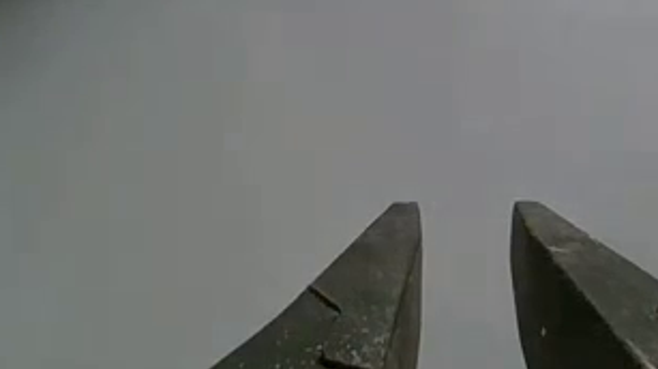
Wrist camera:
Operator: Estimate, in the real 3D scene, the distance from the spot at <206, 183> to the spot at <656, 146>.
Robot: 12.6 centimeters
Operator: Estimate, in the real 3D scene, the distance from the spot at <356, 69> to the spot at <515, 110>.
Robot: 4.7 centimeters
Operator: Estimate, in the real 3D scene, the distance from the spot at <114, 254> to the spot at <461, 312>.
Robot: 10.3 centimeters
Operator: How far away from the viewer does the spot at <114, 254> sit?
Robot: 21.5 centimeters
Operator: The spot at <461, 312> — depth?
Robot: 18.4 centimeters
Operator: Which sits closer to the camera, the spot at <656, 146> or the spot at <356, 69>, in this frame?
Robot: the spot at <656, 146>
